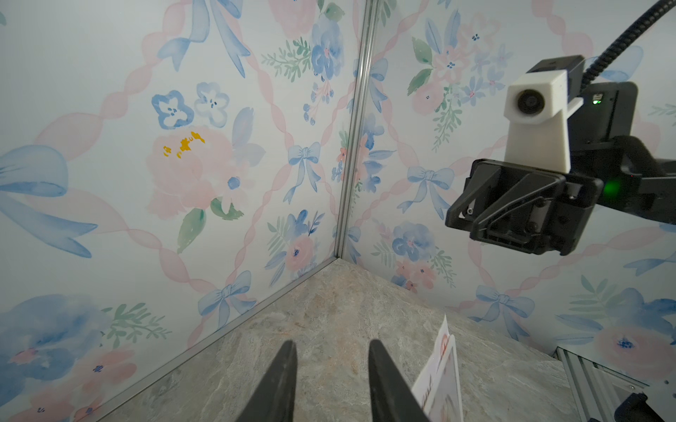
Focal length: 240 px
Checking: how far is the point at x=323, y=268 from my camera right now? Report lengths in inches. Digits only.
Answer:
34.7
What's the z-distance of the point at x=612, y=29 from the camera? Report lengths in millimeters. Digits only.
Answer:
491
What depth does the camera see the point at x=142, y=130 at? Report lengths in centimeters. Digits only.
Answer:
37.0
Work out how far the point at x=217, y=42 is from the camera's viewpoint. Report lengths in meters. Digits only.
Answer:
0.425
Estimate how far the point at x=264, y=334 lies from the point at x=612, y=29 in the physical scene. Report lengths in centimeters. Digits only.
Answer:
98.7
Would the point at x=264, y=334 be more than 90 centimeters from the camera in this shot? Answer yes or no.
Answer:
no
